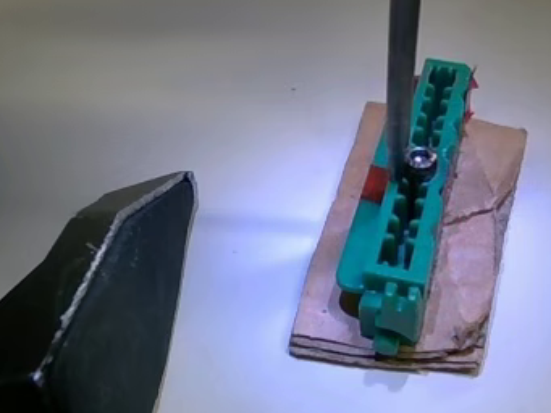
| depth reading for point <409, 305> | 0.086 m |
| point <269, 89> distance from viewpoint | 0.126 m |
| distance from camera to point <327, 50> | 0.132 m |
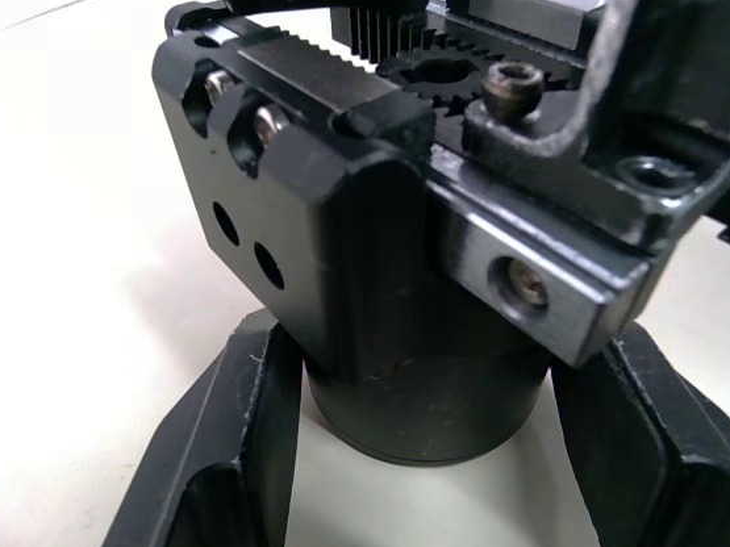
| depth reading for point <454, 492> | 0.090 m |
| point <499, 317> distance from viewpoint | 0.062 m |
| distance from camera to point <622, 339> | 0.070 m |
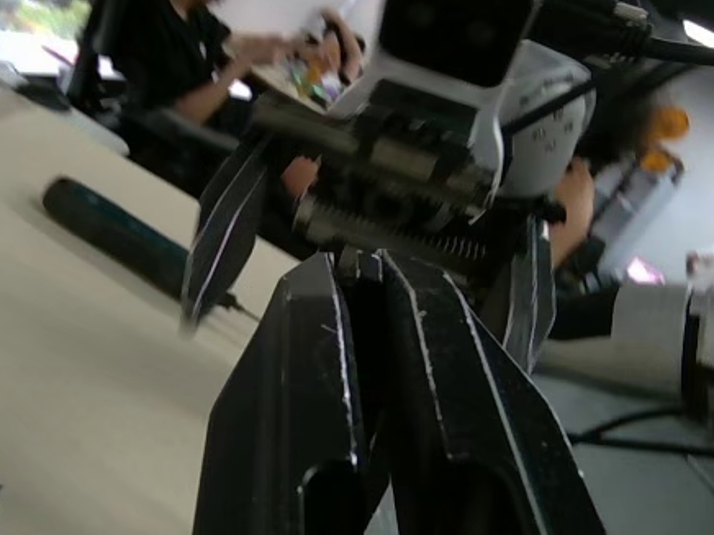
| depth reading for point <315, 182> | 0.195 m |
| point <416, 71> distance from viewpoint | 0.188 m |
| distance from camera to point <423, 133> | 0.180 m |
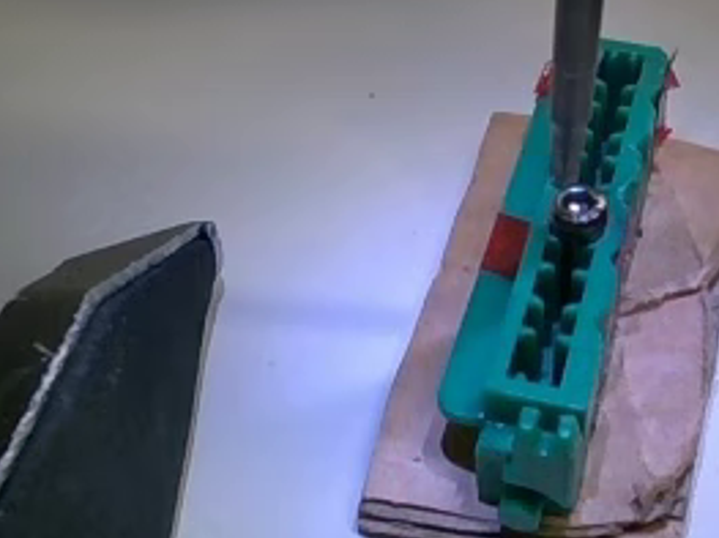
| depth reading for point <684, 522> | 0.093 m |
| point <58, 214> distance from viewpoint | 0.118 m |
| distance from camera to point <209, 178> | 0.121 m |
